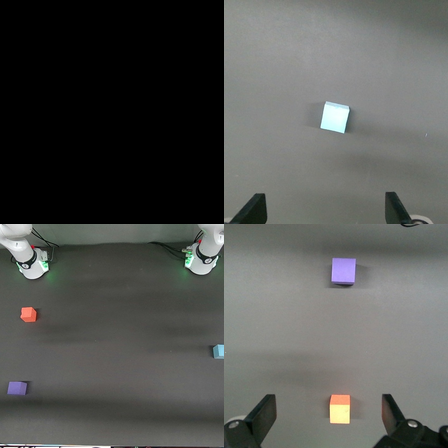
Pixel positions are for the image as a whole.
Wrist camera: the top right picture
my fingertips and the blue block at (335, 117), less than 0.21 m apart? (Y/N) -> N
